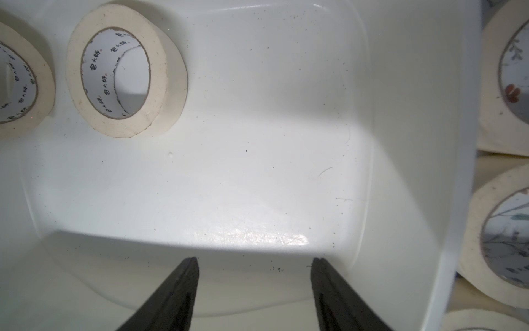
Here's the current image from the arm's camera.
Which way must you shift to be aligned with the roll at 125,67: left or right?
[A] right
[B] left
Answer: B
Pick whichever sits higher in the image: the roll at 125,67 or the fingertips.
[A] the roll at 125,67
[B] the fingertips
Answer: A
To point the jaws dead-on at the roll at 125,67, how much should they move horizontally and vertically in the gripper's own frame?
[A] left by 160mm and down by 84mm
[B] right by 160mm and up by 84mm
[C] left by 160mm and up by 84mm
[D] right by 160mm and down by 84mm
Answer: C
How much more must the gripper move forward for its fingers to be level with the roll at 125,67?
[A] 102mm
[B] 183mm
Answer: B
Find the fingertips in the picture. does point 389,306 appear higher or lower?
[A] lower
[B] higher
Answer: A
